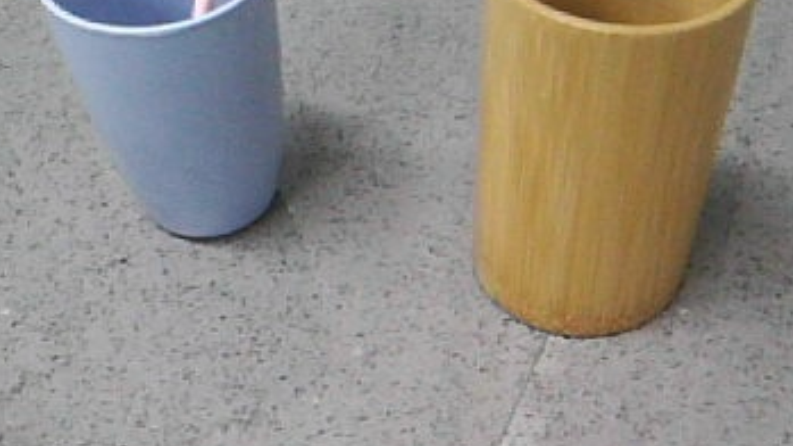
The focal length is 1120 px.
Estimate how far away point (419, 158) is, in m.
0.472
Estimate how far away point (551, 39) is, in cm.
31.6
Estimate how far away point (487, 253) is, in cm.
40.6
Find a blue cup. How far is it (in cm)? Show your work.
Location: (180, 92)
Endpoints: (77, 77), (278, 60)
Span in pixels = sqrt((278 - 77)**2 + (77 - 60)**2) = 202 px
True span ~ 6.8 cm
Distance from the camera = focal length * true span / span in pixels = 1120 * 6.8 / 202 = 37.7 cm
